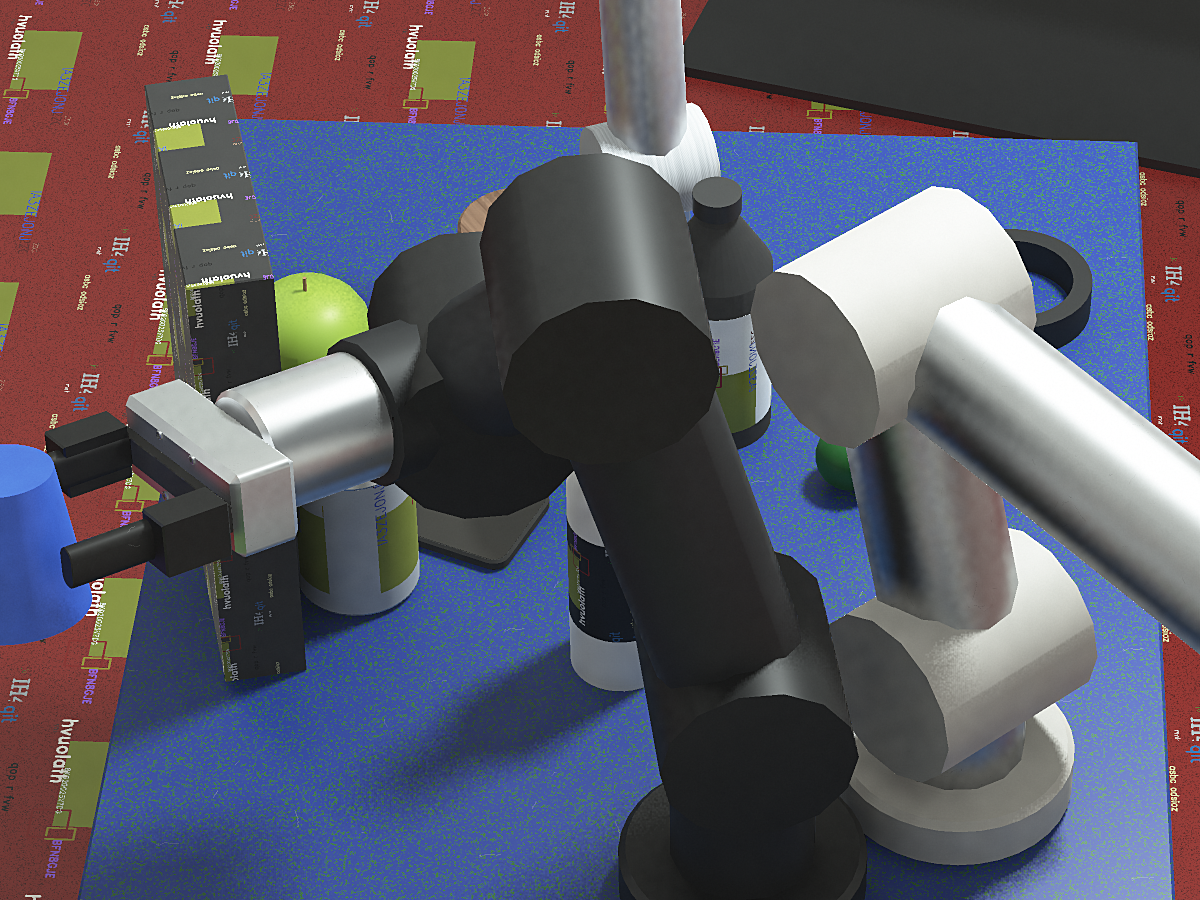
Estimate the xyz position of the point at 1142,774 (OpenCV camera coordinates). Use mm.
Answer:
(312, 187, 2501)

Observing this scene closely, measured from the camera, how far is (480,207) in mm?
2680

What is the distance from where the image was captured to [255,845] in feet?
8.102

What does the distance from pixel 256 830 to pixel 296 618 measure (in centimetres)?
13.7

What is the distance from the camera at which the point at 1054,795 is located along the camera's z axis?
244.6 cm

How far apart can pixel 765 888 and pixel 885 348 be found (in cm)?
32.0

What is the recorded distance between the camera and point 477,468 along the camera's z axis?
7.541 ft

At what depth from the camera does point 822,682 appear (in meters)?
2.283

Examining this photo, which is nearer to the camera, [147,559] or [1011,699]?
[147,559]

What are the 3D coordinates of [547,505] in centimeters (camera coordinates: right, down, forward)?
(-3.2, 3.4, 267.1)

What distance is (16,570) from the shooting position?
2.165 metres

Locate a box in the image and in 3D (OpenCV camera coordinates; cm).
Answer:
(223, 337), at (-20.8, -6.2, 239.5)

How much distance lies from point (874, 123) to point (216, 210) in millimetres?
1626

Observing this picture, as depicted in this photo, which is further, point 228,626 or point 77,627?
point 77,627

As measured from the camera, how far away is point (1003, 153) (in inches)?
115.60

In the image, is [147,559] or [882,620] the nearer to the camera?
[147,559]

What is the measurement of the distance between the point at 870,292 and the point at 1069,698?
38.2 centimetres

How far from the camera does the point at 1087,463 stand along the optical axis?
2238 millimetres
